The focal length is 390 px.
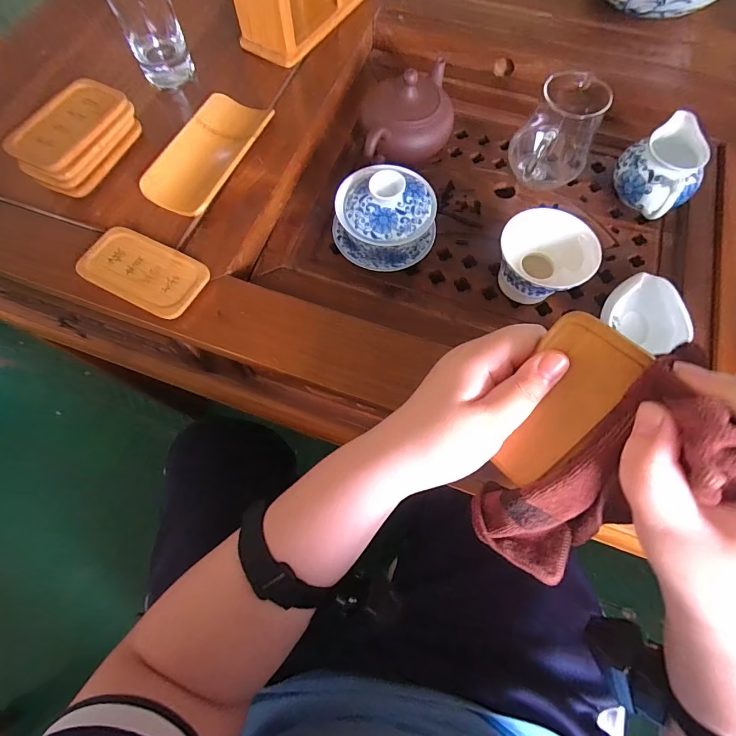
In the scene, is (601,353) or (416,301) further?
(416,301)

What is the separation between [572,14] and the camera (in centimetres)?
48.6

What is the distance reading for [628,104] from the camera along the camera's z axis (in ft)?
1.49

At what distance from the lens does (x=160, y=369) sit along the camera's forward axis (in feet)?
1.69

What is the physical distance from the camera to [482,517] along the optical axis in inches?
10.37

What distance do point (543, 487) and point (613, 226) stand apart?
342 mm

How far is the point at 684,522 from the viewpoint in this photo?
0.18m

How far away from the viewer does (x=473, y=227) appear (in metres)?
0.42

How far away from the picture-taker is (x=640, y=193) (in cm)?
39.7

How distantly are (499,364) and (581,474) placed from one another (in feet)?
0.24

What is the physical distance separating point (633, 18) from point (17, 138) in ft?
2.28

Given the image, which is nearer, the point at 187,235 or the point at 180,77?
the point at 187,235

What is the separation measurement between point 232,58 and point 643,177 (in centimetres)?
47.6

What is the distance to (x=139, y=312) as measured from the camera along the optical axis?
1.084 feet

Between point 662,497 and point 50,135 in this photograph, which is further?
point 50,135

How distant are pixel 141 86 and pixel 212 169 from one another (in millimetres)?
168

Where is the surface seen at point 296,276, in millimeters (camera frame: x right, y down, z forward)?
(-72, -93, 391)

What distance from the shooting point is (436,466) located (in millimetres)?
235

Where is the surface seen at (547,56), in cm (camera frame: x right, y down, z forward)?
(22.6, -39.3, 48.7)

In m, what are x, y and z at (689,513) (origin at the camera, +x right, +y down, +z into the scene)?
(0.145, 0.066, 0.175)

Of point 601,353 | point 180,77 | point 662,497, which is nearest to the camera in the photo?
point 662,497

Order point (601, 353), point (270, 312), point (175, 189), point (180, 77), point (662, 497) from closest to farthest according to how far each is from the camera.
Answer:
point (662, 497)
point (601, 353)
point (270, 312)
point (175, 189)
point (180, 77)

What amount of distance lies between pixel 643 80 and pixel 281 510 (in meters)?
0.60
